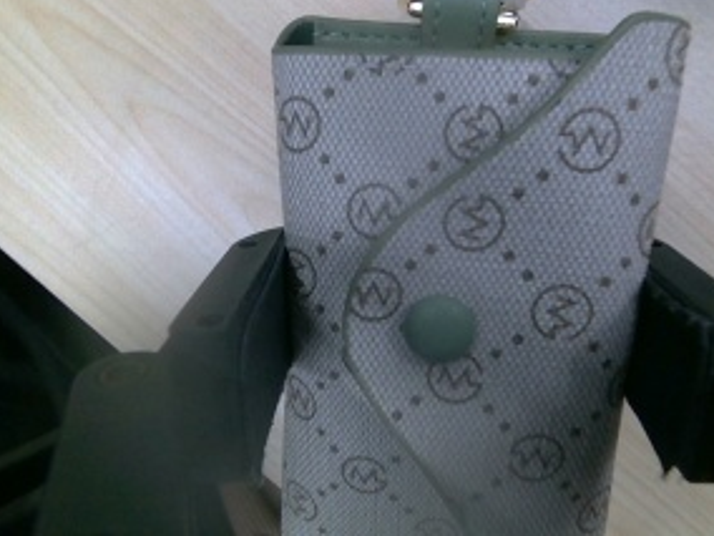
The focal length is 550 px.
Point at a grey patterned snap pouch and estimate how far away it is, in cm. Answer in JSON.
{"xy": [473, 139], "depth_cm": 7.1}
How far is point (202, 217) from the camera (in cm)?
16.5
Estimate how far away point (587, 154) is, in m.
0.07
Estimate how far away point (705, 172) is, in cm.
13.8
